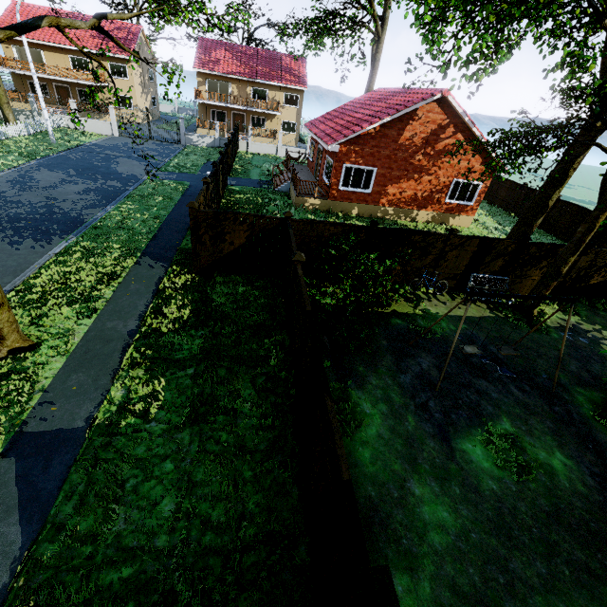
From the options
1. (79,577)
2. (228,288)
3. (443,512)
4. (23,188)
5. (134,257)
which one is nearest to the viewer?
(79,577)

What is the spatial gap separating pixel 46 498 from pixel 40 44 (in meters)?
48.8

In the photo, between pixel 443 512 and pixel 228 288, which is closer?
pixel 443 512

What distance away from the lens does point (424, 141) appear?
1708 cm

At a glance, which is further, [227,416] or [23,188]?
[23,188]

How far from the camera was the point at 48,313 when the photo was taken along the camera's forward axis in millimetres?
8328

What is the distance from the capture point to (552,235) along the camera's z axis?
2139 cm

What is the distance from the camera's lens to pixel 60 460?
17.5ft

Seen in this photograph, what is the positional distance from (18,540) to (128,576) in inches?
69.0

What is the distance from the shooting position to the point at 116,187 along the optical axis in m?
17.8

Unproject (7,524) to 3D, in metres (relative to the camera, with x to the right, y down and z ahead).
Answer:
(-4.42, 3.30, 4.53)

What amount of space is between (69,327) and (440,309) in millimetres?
11616

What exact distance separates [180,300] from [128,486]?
17.7 ft

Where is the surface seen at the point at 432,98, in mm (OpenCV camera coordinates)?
(6672, -10582, 15641)

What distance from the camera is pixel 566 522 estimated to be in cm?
561

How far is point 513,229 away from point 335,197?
9668 millimetres

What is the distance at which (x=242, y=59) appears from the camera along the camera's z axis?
1474 inches

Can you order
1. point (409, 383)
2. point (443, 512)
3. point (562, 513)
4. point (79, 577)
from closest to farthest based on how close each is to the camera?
point (79, 577) < point (443, 512) < point (562, 513) < point (409, 383)

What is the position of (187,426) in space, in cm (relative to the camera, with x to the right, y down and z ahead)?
(-234, 247, 611)

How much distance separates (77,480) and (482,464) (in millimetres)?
7635

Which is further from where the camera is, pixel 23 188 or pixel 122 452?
pixel 23 188

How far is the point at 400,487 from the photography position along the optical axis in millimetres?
5594

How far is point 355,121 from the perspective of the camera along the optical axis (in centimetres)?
1748
